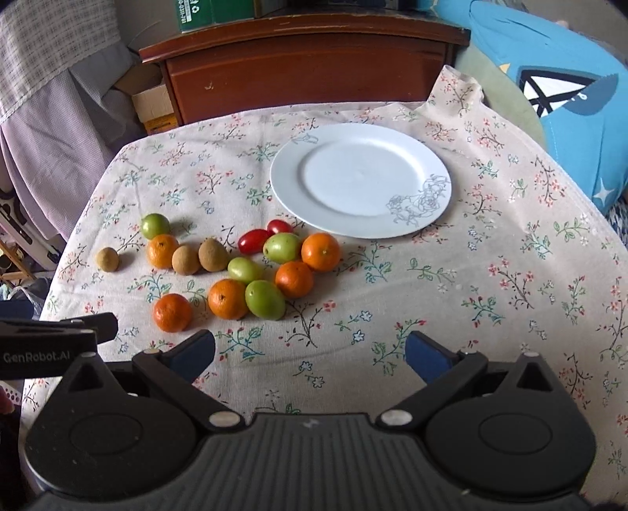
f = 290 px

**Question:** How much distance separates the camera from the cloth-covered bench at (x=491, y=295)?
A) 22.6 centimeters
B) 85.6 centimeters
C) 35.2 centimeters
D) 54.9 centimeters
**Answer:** A

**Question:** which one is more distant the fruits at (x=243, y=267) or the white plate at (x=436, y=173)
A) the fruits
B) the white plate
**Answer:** B

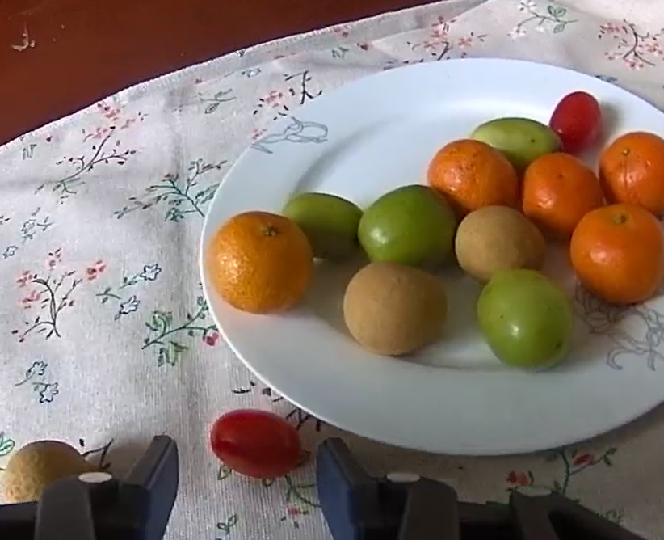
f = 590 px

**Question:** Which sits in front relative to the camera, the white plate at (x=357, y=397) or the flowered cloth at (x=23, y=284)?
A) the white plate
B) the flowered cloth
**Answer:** A

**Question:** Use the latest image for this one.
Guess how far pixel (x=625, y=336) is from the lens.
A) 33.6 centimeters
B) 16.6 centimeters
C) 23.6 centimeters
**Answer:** B

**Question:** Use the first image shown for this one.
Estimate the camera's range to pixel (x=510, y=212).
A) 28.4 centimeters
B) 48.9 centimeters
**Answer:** A

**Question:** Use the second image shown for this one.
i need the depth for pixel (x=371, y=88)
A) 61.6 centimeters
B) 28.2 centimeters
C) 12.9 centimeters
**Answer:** B

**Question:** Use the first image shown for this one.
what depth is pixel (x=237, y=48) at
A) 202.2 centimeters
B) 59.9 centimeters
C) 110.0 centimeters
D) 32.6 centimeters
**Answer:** D

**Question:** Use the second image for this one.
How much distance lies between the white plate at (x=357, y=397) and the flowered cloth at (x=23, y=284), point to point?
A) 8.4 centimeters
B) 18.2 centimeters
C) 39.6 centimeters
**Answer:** B

